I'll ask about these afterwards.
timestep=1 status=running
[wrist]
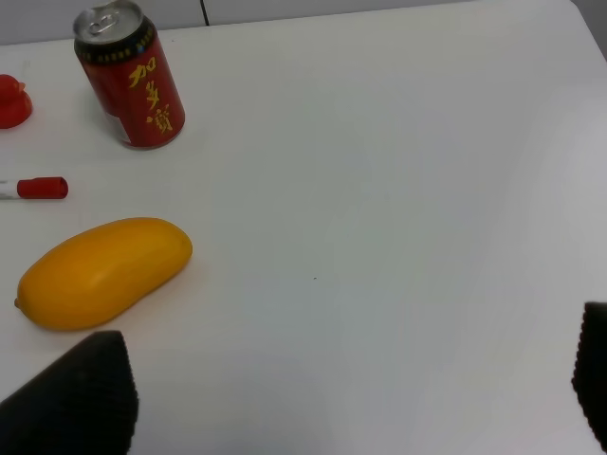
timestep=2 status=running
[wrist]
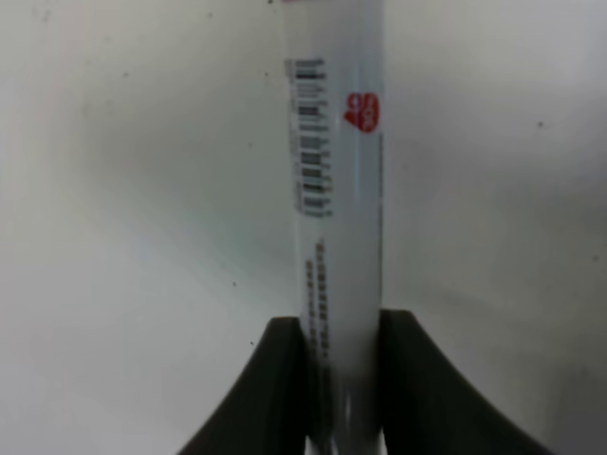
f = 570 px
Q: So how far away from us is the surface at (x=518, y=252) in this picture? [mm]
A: 146 mm
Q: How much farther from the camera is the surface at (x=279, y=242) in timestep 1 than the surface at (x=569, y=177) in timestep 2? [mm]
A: 286 mm
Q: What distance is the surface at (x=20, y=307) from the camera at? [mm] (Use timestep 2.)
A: 234 mm
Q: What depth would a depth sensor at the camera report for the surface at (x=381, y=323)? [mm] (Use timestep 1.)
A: 376 mm
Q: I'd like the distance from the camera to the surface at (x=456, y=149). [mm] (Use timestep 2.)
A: 150 mm
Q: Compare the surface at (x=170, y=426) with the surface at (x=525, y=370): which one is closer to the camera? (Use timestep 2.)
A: the surface at (x=525, y=370)
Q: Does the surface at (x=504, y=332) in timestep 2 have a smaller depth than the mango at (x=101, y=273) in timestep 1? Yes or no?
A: yes
